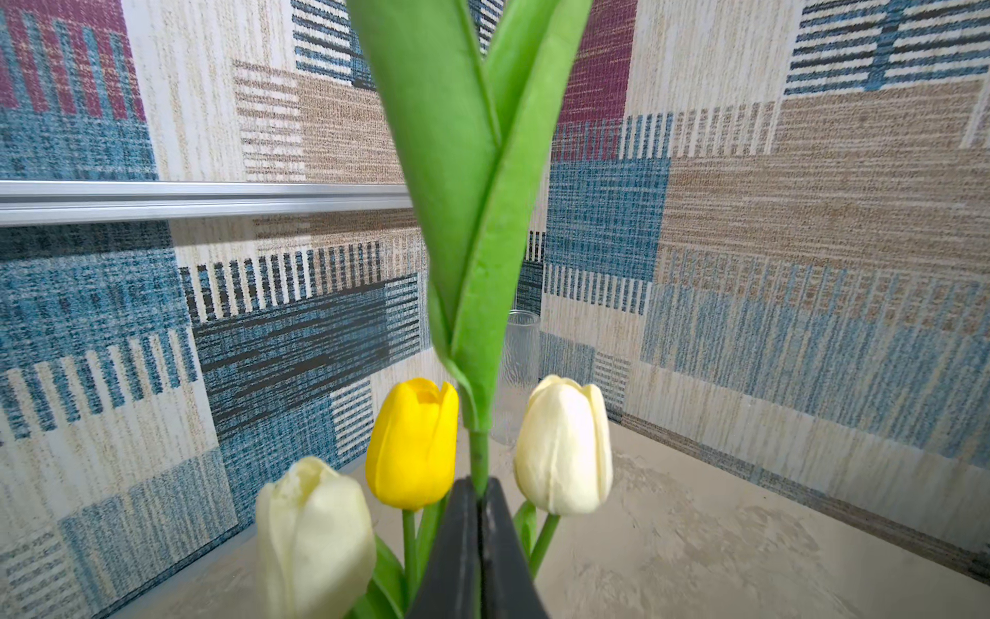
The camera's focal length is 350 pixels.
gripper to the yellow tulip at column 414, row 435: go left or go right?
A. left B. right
A
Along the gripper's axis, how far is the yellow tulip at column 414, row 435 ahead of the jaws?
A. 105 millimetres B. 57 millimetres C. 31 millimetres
C
